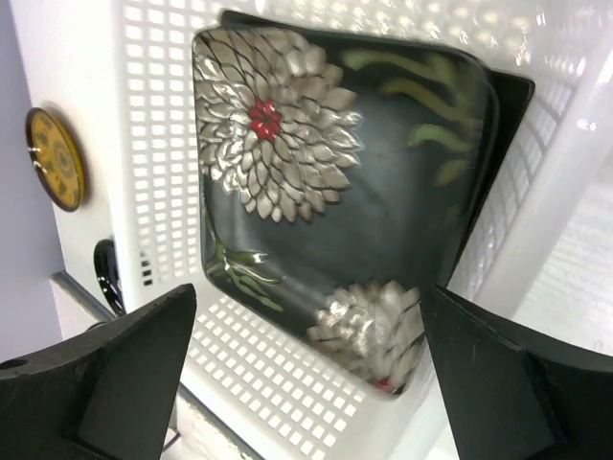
### Give the pixel coordinates of the patterned yellow plate.
(56,158)

### what depth is the spot at pixel (75,61) at
Answer in a sentence.
The camera is separated from the spot at pixel (75,61) by 17.5 inches.

### What's the distance from my viewpoint to the black flowered plate @ (335,182)? Answer in a sentence.
The distance between the lens and the black flowered plate @ (335,182) is 8.4 inches.

### So how far is the spot at pixel (180,445) from the spot at pixel (3,300)? Answer in a sentence.
The actual distance between the spot at pixel (180,445) and the spot at pixel (3,300) is close to 16.7 inches.

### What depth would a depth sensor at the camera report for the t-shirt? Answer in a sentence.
I can't find the t-shirt in this picture.

